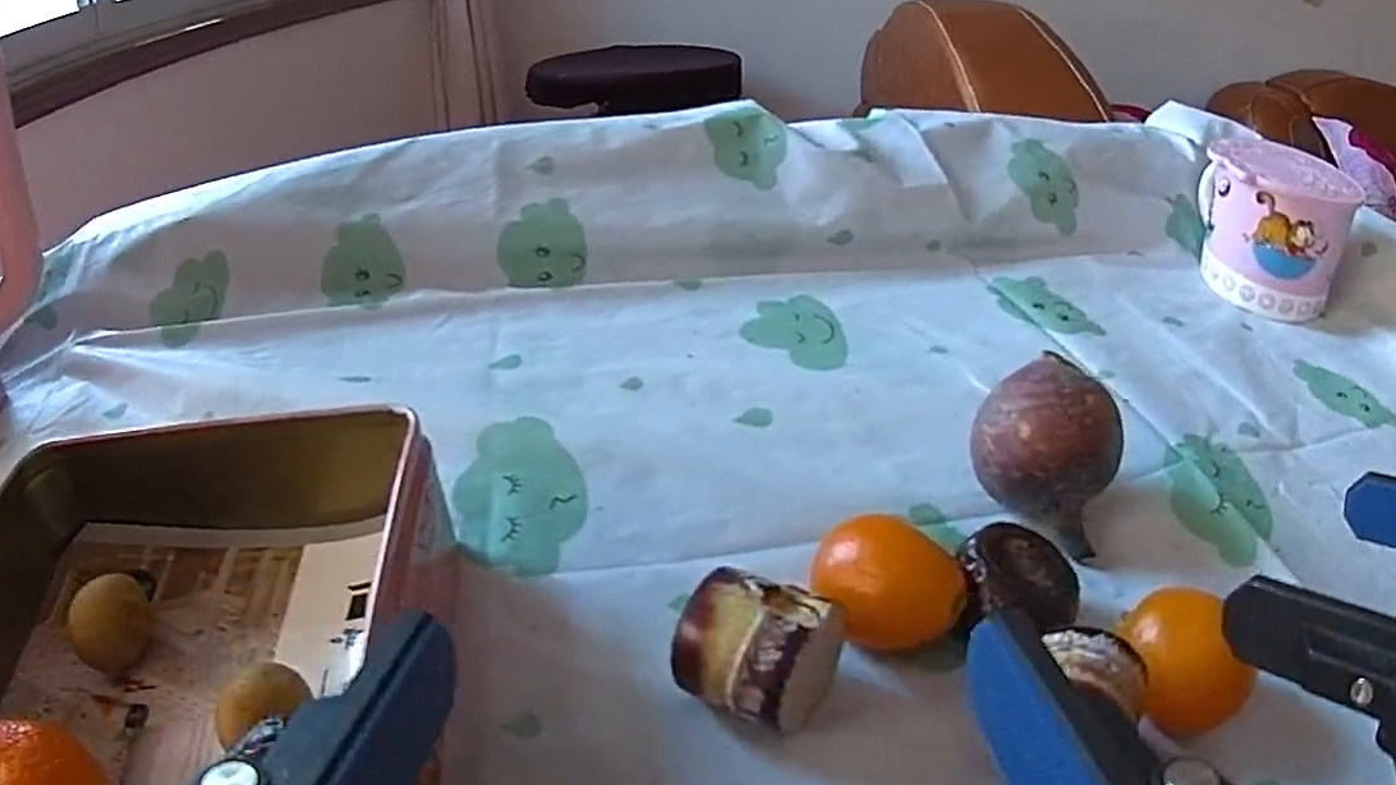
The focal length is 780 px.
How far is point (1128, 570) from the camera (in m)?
0.209
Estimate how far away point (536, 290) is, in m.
0.362
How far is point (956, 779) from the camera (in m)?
0.158
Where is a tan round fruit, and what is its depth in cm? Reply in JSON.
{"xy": [265, 691], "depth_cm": 14.8}
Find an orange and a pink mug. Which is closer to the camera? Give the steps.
Orange: at (896, 587), depth ~ 17.8 cm
Pink mug: at (1273, 206), depth ~ 32.6 cm
Depths: 17.8 < 32.6
Answer: orange
